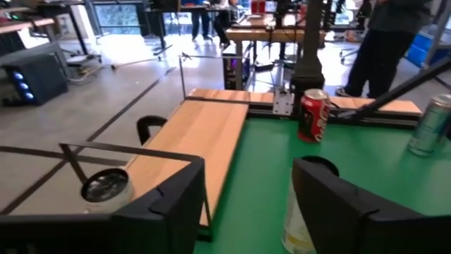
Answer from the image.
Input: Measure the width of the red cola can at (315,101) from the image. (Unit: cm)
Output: 6.8 centimetres
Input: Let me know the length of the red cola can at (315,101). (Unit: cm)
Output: 13.7 centimetres
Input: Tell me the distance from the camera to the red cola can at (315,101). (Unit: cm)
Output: 54.4 centimetres
